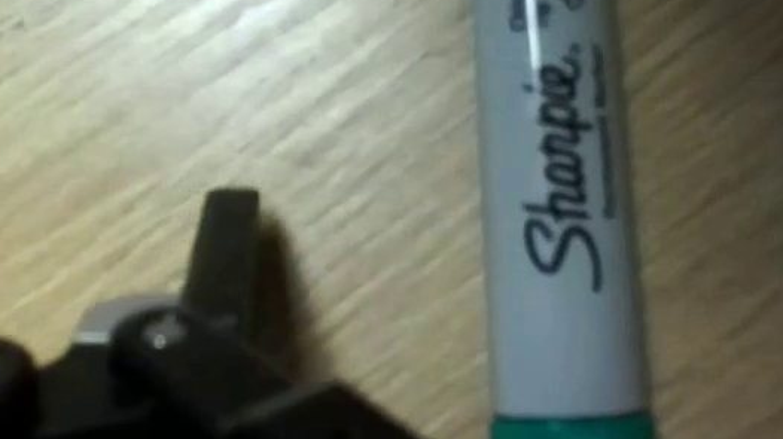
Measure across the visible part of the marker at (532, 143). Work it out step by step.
True size ≈ 2.1 cm
Edges: (478, 146), (624, 140)
Size in pixels = √((624 - 478)² + (146 - 140)²) = 146 px
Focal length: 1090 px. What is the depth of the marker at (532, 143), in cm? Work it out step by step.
Depth = focal length · true size / size in pixels = 1090 · 2.1 / 146 = 15.7 cm
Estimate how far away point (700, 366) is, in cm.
16.4
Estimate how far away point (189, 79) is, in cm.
17.5
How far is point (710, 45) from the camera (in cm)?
16.9
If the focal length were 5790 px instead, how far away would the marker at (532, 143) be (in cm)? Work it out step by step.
Depth = focal length · true size / size in pixels = 5790 · 2.1 / 146 = 83.3 cm
